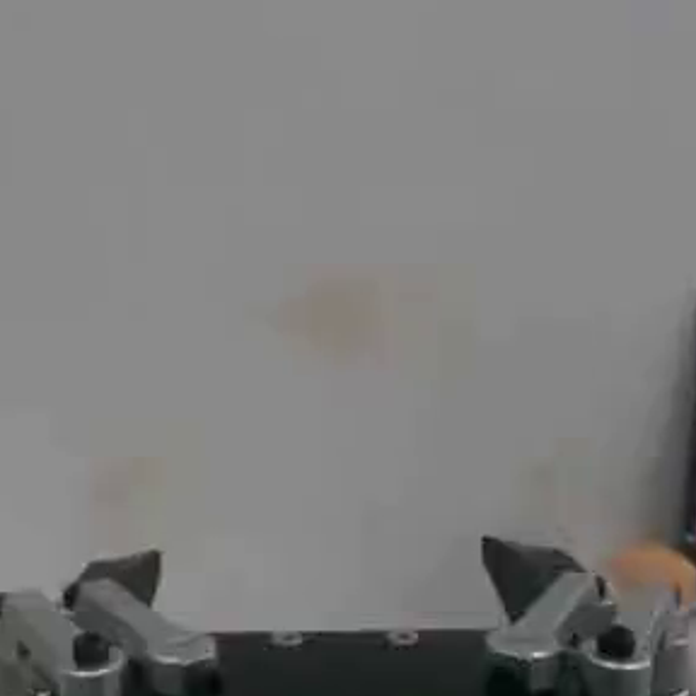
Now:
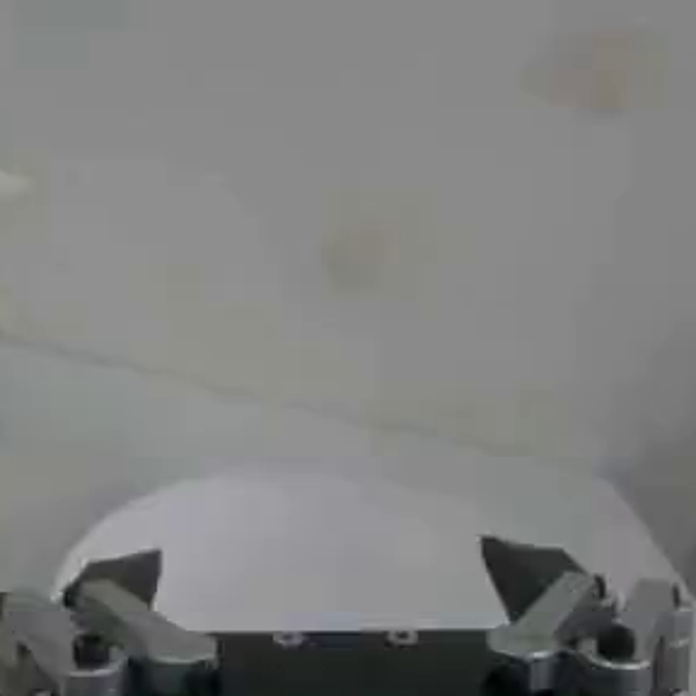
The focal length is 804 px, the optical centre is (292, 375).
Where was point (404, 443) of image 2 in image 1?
hidden
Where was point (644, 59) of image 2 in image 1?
[375, 304]
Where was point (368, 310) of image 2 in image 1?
[134, 539]
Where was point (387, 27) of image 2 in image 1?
[140, 275]
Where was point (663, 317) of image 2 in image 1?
[415, 534]
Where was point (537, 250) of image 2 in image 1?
[294, 476]
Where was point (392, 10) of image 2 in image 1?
[144, 260]
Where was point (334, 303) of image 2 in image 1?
[100, 533]
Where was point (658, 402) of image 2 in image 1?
[419, 614]
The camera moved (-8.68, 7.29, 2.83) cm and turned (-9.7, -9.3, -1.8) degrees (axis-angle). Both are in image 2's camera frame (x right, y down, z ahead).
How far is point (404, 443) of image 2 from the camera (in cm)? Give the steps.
Match in image 1: hidden, so can't triangulate
Estimated depth ~ 67.6 cm
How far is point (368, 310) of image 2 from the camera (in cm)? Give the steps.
Match in image 1: (134, 539)
Lens distortion: small
With the camera's turn undone = (134, 539) rotated by (9.7, 9.3, 1.8) degrees = (266, 396)
Disparity in x = 266 - 368 = -102 px
Pixels from centre = 266 - 292 = -26 px
Depth = (focal length * move right - pixels from centre * move ahead) / disparity = (804 * (-8.68) - (-26) * 2.83) / (-102) = (-6978.72 - (-73.58)) / (-102) = -6905.14 / (-102) = 67.7 cm
